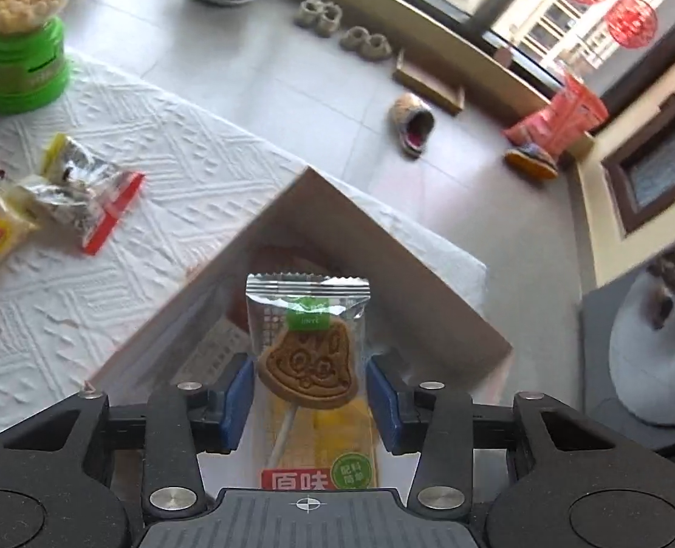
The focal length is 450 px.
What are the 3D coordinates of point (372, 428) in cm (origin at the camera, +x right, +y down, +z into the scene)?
(2.2, 9.4, 26.7)

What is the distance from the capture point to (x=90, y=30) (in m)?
1.05

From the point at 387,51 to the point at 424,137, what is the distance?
0.40 metres

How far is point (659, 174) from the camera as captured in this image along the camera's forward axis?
4.244 ft

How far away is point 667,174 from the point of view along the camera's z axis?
1252 mm

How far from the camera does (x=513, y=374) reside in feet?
3.73

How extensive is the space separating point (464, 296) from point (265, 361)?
11.58 inches

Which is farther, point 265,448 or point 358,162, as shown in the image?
point 358,162

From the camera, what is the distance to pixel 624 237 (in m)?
1.35

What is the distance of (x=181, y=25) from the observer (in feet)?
3.97

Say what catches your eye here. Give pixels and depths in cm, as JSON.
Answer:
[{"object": "stick", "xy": [308, 359], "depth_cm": 14.9}, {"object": "green candy dispenser", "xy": [22, 19], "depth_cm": 21.7}, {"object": "open cardboard box", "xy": [366, 232], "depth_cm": 30.6}]

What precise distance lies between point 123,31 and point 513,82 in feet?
4.64

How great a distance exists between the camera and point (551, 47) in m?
1.53

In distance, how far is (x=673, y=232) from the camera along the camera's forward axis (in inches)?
44.38

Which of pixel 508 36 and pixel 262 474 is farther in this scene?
pixel 508 36

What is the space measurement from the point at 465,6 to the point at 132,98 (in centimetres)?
164.6

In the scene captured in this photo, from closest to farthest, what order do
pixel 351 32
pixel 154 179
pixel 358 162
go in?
pixel 154 179 → pixel 358 162 → pixel 351 32

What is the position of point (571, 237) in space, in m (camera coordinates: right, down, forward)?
(0.887, -0.130, 1.559)
